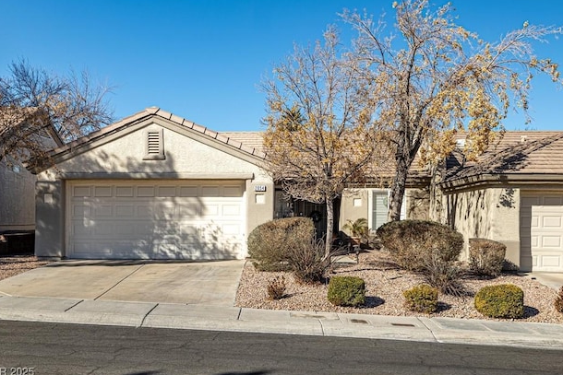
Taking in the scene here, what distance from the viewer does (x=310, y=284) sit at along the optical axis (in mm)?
10759

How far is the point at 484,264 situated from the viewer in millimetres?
12144

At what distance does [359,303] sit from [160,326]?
3.76 metres

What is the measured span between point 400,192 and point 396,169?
667mm

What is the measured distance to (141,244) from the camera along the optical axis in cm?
1493

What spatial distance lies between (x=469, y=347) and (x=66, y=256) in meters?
11.9

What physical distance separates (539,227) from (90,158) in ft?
43.3

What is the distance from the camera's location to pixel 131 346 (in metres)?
6.75

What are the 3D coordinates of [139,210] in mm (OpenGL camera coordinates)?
(-4389, -714, -14992)

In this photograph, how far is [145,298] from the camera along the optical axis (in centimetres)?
980

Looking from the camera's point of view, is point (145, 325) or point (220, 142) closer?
point (145, 325)

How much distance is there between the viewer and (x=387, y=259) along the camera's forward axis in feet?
46.4

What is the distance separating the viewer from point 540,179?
43.7 feet

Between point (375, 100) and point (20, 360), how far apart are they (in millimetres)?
9877

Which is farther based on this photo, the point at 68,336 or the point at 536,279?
the point at 536,279

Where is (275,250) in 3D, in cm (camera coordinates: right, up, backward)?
(-15, -156, -1207)

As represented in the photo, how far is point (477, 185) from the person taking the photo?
14389mm

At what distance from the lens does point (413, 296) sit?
30.4ft

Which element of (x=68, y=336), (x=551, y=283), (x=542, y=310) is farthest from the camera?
(x=551, y=283)

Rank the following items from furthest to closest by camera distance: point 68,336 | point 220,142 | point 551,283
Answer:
1. point 220,142
2. point 551,283
3. point 68,336

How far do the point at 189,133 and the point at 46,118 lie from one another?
3.94 meters

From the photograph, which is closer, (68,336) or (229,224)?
(68,336)

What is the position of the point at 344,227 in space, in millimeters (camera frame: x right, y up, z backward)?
(2386, -1498, -18334)
